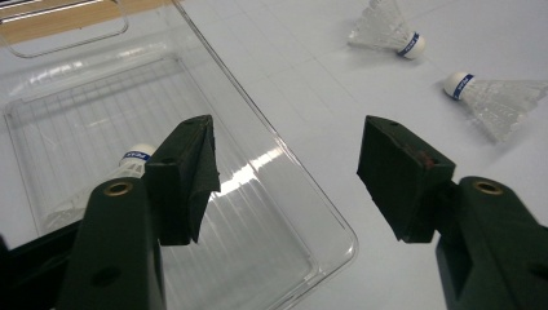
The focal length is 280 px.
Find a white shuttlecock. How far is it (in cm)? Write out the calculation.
Location: (381, 31)
Edges: (360, 19), (418, 33)
Size in the image = sqrt((418 - 360)**2 + (33 - 19)**2) = 60 px
True size ~ 6.7 cm
Distance from the camera = focal length * true size / size in the image = 280 * 6.7 / 60 = 31.3 cm
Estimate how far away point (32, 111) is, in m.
0.24
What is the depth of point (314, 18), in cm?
34.3
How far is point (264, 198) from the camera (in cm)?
22.1
